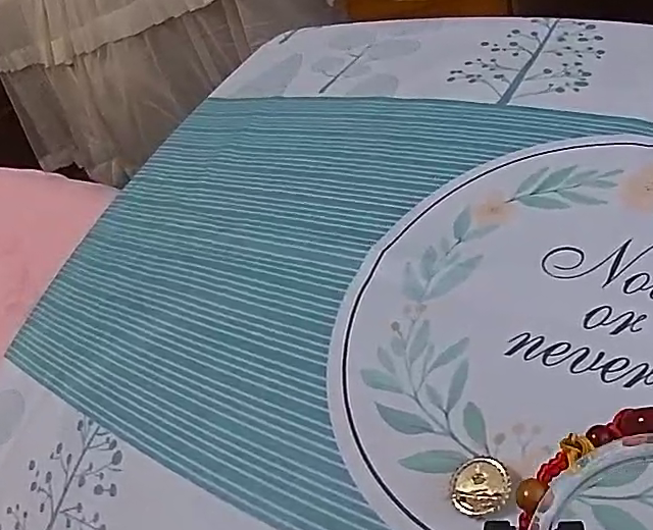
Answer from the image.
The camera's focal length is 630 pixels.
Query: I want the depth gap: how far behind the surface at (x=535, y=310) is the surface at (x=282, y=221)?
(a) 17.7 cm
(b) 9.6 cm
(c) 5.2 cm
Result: b
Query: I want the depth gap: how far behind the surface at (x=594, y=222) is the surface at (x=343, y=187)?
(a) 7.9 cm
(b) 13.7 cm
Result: a
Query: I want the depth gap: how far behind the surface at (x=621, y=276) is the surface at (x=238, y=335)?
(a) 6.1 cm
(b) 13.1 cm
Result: a
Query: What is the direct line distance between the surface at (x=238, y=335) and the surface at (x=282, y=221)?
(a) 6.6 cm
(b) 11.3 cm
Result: a
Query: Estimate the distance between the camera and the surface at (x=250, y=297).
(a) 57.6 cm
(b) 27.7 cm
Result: b
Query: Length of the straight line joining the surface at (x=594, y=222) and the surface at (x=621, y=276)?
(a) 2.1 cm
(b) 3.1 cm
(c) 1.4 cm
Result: b
